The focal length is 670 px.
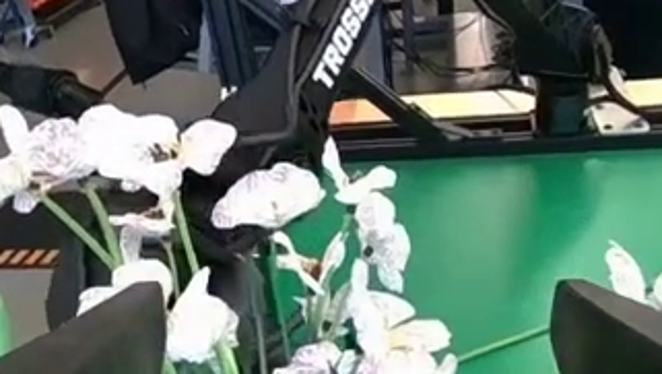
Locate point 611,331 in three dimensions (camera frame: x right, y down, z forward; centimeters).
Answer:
(3.7, 1.9, 9.1)

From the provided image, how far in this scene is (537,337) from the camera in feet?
1.71

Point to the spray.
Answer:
(199, 319)

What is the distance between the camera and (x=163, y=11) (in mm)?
2560

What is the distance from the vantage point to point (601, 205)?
2.204 ft

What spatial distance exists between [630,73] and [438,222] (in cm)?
256.5

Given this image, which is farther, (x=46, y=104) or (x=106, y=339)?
(x=46, y=104)

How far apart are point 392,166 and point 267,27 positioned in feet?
0.72

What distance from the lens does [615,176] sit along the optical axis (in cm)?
71.5

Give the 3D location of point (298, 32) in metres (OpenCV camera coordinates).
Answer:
(-0.021, -0.093, 0.403)

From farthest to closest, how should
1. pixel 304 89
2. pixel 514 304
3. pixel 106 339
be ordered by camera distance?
1. pixel 514 304
2. pixel 304 89
3. pixel 106 339

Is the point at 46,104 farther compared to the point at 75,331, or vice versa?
the point at 46,104

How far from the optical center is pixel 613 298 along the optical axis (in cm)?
9.9

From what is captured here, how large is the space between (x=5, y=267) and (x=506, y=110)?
2105mm

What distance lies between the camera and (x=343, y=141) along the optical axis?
860 mm

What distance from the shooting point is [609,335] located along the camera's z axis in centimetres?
9.2

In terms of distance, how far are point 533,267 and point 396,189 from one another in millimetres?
196

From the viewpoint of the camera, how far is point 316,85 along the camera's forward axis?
15.60 inches
